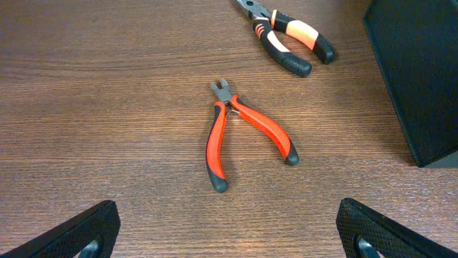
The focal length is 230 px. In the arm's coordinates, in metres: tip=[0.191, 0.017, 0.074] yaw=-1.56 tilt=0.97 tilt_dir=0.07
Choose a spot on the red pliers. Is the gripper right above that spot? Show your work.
Red pliers: at (260, 121)
Spot straight below the gripper: (237, 232)
Gap right in the image ≈ 0.021 m
Gap up in the image ≈ 0.088 m
Image right, in the arm's axes = (cos(yaw), sin(yaw)) = (cos(-1.56), sin(-1.56)) = (0.011, -1.000)
Image up, in the arm's axes = (-sin(yaw), cos(yaw)) = (1.000, 0.011)
Move = gap right × image right + gap up × image up = 0.021 × (0.011, -1.000) + 0.088 × (1.000, 0.011) = (0.088, -0.020) m
New position = tip + move = (0.191, 0.017) + (0.088, -0.020) = (0.279, -0.003) m
Distance to move = √(0.088² + (-0.020)²) = 0.090 m
Lined up (within 0.02 m)? 0.090 ≥ 0.02, so no
